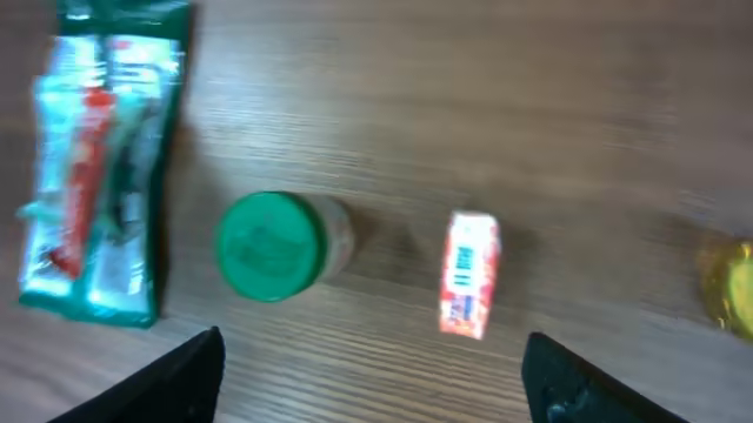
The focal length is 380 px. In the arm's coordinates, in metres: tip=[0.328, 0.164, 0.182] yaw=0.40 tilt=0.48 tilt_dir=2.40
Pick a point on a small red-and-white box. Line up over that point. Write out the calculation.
Small red-and-white box: at (472, 273)
Where the gripper would land: (429, 258)
Gap right in the image ≈ 0.029 m
Gap up in the image ≈ -0.001 m
Image right, in the arm's axes = (cos(yaw), sin(yaw)) = (cos(0.40), sin(0.40)) = (0.921, 0.389)
Image up, in the arm's axes = (-sin(yaw), cos(yaw)) = (-0.389, 0.921)
Move = gap right × image right + gap up × image up = 0.029 × (0.921, 0.389) + (-0.001) × (-0.389, 0.921) = (0.027, 0.010) m
Goal = tip + move = (0.328, 0.164) + (0.027, 0.010) = (0.355, 0.174) m
Distance to move = √(0.027² + 0.010²) = 0.029 m
Lined up before the move (within 0.02 m)? 0.029 ≥ 0.02, so no
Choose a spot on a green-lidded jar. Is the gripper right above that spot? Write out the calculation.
Green-lidded jar: at (273, 244)
Where the gripper would land: (429, 258)
Gap right in the image ≈ -0.084 m
Gap up in the image ≈ 0.015 m
Image right, in the arm's axes = (cos(yaw), sin(yaw)) = (cos(0.40), sin(0.40)) = (0.921, 0.389)
Image up, in the arm's axes = (-sin(yaw), cos(yaw)) = (-0.389, 0.921)
Move = gap right × image right + gap up × image up = -0.084 × (0.921, 0.389) + 0.015 × (-0.389, 0.921) = (-0.083, -0.019) m
Goal = tip + move = (0.328, 0.164) + (-0.083, -0.019) = (0.245, 0.145) m
Distance to move = √((-0.083)² + (-0.019)²) = 0.085 m
Lined up (within 0.02 m)? 0.085 ≥ 0.02, so no
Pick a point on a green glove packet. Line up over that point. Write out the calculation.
Green glove packet: at (142, 140)
Where the gripper would land: (429, 258)
Gap right in the image ≈ -0.239 m
Gap up in the image ≈ 0.095 m
Image right, in the arm's axes = (cos(yaw), sin(yaw)) = (cos(0.40), sin(0.40)) = (0.921, 0.389)
Image up, in the arm's axes = (-sin(yaw), cos(yaw)) = (-0.389, 0.921)
Move = gap right × image right + gap up × image up = -0.239 × (0.921, 0.389) + 0.095 × (-0.389, 0.921) = (-0.257, -0.005) m
Goal = tip + move = (0.328, 0.164) + (-0.257, -0.005) = (0.071, 0.159) m
Distance to move = √((-0.257)² + (-0.005)²) = 0.257 m
Lined up before the move (within 0.02 m)? 0.257 ≥ 0.02, so no
